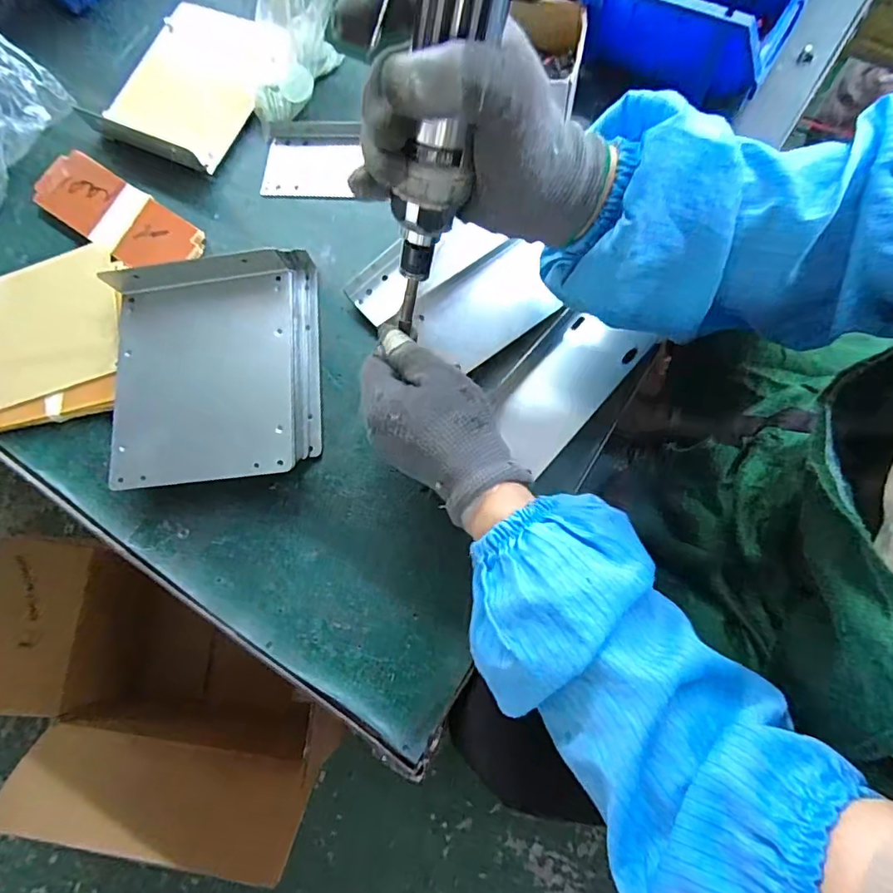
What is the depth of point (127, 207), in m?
0.458
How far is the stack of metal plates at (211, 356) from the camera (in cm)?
39.8
